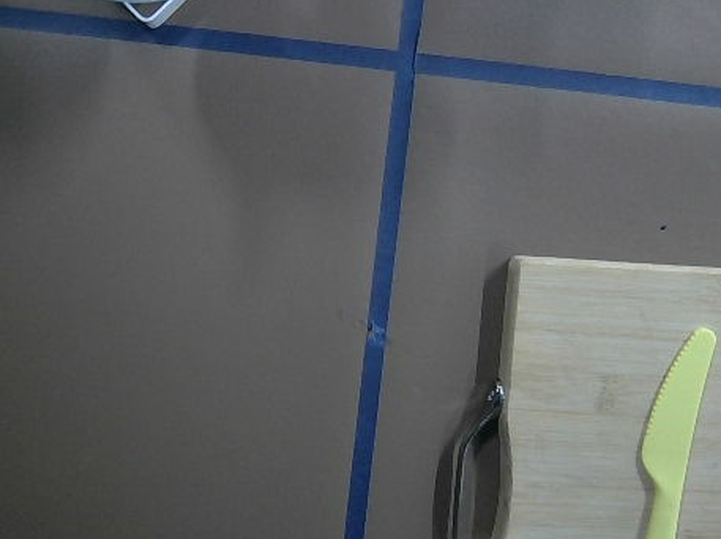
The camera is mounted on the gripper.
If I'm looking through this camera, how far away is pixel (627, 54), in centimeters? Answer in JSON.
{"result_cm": 35.5}
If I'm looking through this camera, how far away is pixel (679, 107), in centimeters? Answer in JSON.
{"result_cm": 36.0}
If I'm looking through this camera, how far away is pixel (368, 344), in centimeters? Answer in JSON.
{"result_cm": 35.6}
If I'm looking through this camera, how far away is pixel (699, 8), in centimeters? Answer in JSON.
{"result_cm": 35.6}
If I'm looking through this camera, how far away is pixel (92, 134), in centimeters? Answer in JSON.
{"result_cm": 33.5}
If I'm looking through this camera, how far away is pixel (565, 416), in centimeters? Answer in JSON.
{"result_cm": 35.1}
